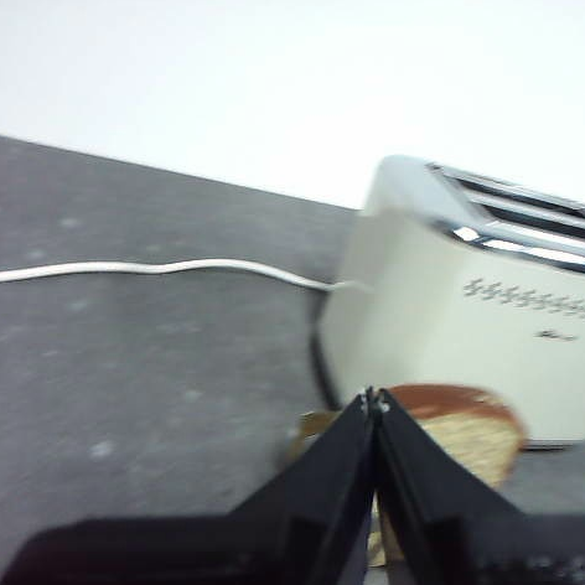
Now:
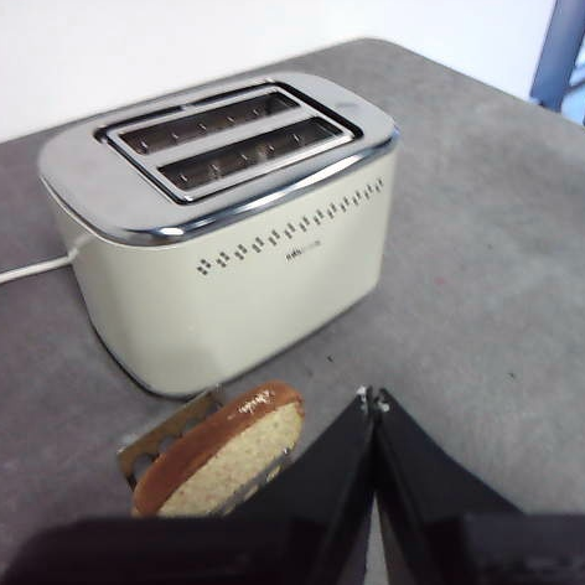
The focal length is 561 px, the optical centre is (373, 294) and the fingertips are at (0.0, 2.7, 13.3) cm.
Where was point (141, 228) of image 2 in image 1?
[444, 220]
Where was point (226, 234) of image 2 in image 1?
[507, 267]
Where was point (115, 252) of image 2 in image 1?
[411, 233]
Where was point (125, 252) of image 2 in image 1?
[417, 233]
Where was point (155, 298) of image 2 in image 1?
[412, 295]
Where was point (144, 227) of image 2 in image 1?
[447, 220]
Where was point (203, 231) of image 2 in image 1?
[491, 252]
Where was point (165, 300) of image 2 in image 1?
[419, 302]
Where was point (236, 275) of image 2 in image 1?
[489, 317]
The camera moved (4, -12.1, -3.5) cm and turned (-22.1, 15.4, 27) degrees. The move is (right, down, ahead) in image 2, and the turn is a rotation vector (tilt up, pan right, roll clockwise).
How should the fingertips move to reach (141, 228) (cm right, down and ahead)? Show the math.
Same point in image 1: (444, 220)
Lens distortion: small
Corrected for the turn = (444, 220) rotated by (22.1, -15.4, -27) degrees = (190, -11)
Shift in y = -11 - 228 = -239 px
Pixels from centre = -11 - 294 = -305 px
Depth = (focal length * move down - pixels from centre * move ahead) / shift = (561 * (-12.1) - (-305) * (-3.5)) / (-239) = (-6788.1 - 1067.5) / (-239) = -7855.6 / (-239) = 32.9 cm
Right of the camera = (x - centre x) * depth / focal length = (141 - 373) * 32.9 / 561 = -13.6 cm
Down from the camera = (y - centre y) * depth / focal length = (228 - 294) * 32.9 / 561 = -3.9 cm
Offset = (right, down, depth) - fingertips = (-13.6, -3.9, 32.9) - (0.0, 2.7, 13.3) = (-13.6, -6.6, 19.6) cm
Between the fingers? no
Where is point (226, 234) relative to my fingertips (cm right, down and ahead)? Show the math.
Same point in image 1: (507, 267)
Lens distortion: small
Corrected for the turn = (507, 267) rotated by (22.1, -15.4, -27) degrees = (280, 16)
Shift in y = 16 - 234 = -218 px
Pixels from centre = 16 - 294 = -278 px
Depth = (focal length * move down - pixels from centre * move ahead) / shift = (561 * (-12.1) - (-278) * (-3.5)) / (-218) = (-6788.1 - 973) / (-218) = -7761.1 / (-218) = 35.6 cm
Right of the camera = (x - centre x) * depth / focal length = (226 - 373) * 35.6 / 561 = -9.3 cm
Down from the camera = (y - centre y) * depth / focal length = (234 - 294) * 35.6 / 561 = -3.8 cm
Offset = (right, down, depth) - fingertips = (-9.3, -3.8, 35.6) - (0.0, 2.7, 13.3) = (-9.3, -6.5, 22.3) cm
Between the fingers? no
